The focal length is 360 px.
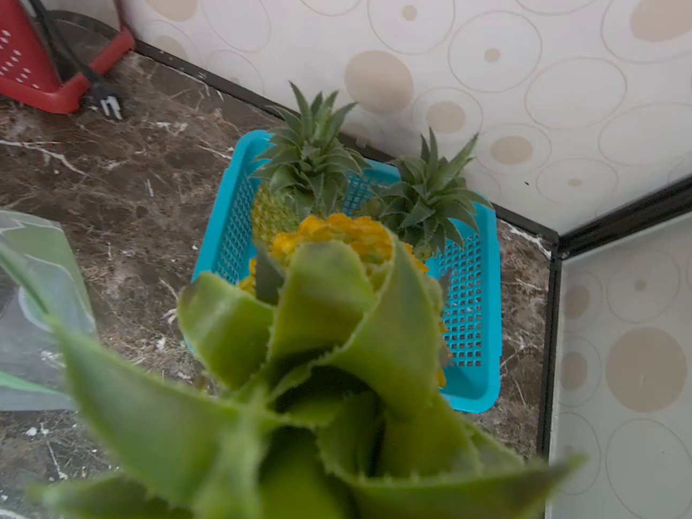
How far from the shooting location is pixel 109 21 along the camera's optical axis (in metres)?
0.494

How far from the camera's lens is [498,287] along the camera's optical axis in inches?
18.29

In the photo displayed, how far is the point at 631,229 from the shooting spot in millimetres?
575

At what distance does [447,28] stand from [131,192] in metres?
0.456

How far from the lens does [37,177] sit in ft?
1.483

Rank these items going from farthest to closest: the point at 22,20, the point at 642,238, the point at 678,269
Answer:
the point at 642,238 → the point at 678,269 → the point at 22,20

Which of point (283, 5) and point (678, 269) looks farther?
point (678, 269)

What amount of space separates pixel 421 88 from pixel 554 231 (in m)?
0.370

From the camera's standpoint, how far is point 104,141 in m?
0.489

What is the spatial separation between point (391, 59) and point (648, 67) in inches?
11.26

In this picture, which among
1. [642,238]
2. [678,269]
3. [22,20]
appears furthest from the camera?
[642,238]

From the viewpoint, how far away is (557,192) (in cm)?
60.1

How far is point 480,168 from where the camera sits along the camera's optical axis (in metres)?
0.606

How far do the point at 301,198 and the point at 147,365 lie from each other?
0.277 m

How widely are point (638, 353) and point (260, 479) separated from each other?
0.613 metres

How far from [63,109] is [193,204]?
0.212 m

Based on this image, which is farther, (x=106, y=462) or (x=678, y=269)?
(x=678, y=269)

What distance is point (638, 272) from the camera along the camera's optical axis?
0.553m

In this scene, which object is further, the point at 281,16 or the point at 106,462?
the point at 281,16

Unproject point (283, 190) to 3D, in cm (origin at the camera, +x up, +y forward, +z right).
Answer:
(6.3, 34.3, -6.1)

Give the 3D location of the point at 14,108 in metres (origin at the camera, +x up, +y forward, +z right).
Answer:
(0.196, 0.468, -0.464)

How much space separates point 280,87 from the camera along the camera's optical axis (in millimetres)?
583

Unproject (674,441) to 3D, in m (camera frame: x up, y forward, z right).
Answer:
(-0.193, 0.440, 0.374)
